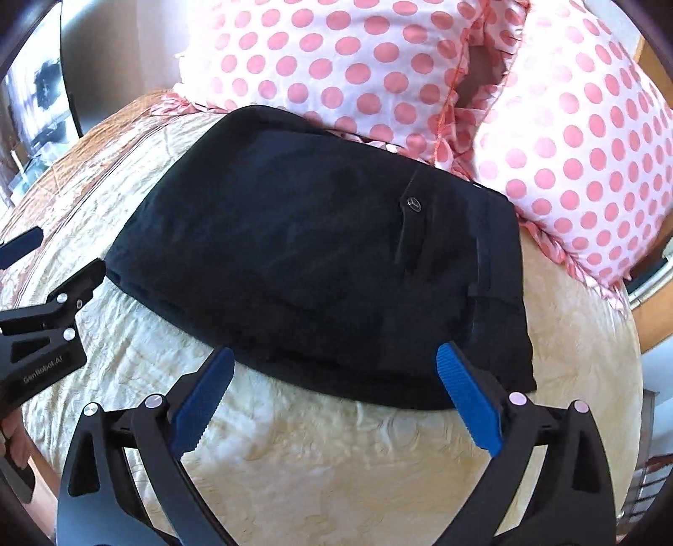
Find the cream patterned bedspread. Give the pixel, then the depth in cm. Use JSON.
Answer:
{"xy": [320, 462], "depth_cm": 12.4}

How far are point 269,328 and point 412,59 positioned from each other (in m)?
0.305

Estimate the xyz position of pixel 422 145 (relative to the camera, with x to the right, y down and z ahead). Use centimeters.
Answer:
(10.2, -15.0, 26.7)

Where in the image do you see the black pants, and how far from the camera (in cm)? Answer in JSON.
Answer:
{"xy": [303, 252], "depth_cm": 17.2}

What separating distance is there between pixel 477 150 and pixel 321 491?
37.9 centimetres

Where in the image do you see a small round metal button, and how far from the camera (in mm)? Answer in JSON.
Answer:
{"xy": [413, 203], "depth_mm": 203}

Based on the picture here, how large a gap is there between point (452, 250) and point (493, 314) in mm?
59

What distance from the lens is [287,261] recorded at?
168 mm

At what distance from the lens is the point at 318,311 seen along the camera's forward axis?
0.154 m

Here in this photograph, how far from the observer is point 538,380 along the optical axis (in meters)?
0.167

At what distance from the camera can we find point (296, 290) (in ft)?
0.520

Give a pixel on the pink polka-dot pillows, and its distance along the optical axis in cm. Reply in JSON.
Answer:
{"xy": [337, 62], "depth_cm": 22.3}

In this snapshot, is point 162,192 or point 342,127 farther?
point 342,127

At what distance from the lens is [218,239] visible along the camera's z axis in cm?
16.7

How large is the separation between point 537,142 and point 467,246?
182 mm

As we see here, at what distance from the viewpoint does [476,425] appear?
6.6 centimetres

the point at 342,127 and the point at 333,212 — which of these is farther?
the point at 342,127

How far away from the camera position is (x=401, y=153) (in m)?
0.267

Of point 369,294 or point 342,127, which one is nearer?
point 369,294

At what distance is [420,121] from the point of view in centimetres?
25.7

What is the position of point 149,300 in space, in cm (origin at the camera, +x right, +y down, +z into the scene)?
(-12.8, 1.9, 14.5)
